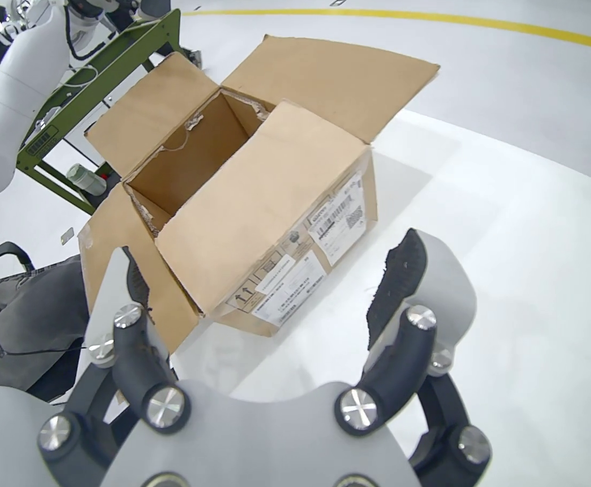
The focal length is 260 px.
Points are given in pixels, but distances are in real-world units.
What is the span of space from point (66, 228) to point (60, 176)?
105.9 centimetres

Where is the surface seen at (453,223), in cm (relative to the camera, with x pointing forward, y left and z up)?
(35.6, -21.3, 2.7)

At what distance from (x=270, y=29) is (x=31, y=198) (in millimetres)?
2792

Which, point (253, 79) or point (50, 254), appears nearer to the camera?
point (253, 79)

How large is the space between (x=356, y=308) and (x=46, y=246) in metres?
2.31

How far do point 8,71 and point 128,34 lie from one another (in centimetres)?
79.2

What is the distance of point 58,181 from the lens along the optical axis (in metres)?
0.90

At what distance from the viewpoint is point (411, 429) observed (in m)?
0.28

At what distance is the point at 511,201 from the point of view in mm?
343

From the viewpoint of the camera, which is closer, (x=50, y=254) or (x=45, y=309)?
(x=45, y=309)

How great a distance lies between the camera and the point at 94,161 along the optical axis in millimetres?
1572

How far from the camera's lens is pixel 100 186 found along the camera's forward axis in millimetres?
985

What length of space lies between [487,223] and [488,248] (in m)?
0.04

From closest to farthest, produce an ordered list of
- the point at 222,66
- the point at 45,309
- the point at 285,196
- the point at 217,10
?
the point at 285,196
the point at 45,309
the point at 222,66
the point at 217,10

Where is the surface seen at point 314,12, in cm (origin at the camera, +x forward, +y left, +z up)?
(207.8, -17.3, 203.8)

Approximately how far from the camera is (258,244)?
0.24 metres

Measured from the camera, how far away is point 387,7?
1.75 m

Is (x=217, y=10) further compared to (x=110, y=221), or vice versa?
(x=217, y=10)

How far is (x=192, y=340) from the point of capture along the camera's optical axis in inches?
16.16

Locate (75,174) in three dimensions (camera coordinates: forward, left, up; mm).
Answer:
(900, 879, 273)

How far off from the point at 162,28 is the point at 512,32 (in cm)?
176.2

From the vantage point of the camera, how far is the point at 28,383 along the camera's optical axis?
0.54 meters

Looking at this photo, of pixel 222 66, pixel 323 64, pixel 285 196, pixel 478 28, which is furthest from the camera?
pixel 222 66
